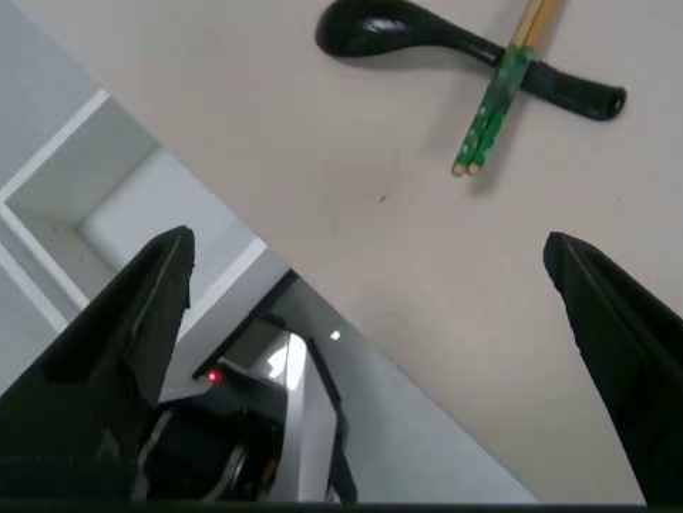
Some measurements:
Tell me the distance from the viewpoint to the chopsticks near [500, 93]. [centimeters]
23.8 cm
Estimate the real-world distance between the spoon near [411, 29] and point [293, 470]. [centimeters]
74.6 cm
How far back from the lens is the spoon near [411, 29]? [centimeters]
25.4 cm
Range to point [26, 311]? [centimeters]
112.1 cm
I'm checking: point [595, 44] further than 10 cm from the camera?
yep
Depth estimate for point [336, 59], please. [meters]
0.284 m
